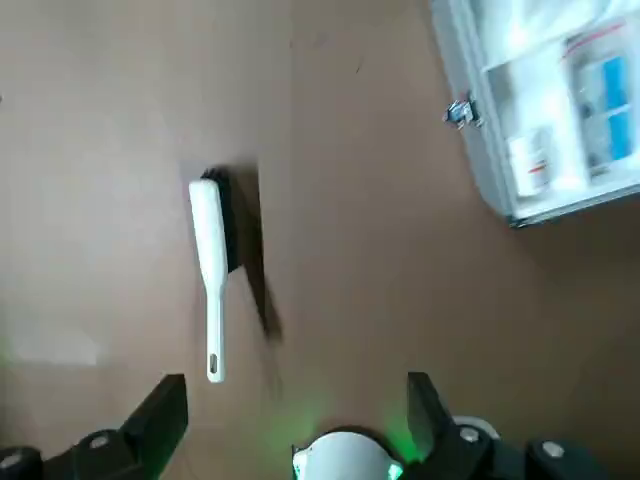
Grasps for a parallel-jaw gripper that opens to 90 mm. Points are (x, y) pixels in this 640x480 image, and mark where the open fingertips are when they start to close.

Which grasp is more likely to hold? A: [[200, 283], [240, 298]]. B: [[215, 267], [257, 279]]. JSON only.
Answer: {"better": "A", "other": "finger_hits_object"}

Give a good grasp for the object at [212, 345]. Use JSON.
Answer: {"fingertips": [[197, 275], [246, 274]]}

